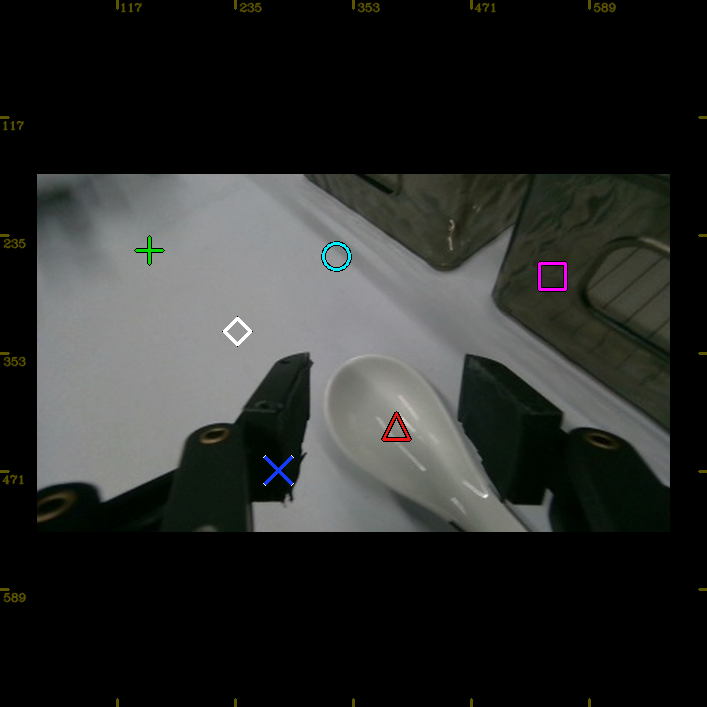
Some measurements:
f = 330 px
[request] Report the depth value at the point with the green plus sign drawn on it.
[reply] Approx. 232 mm
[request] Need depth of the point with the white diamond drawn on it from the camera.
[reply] Approx. 179 mm
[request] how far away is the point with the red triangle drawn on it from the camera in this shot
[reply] Approx. 137 mm
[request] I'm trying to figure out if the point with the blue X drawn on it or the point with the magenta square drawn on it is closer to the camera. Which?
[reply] The point with the blue X drawn on it
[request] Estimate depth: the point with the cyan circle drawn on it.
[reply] Approx. 194 mm
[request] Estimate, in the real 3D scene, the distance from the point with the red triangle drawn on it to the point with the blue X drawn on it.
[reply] Approx. 78 mm
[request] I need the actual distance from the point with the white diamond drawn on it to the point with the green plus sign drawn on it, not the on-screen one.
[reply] Approx. 116 mm
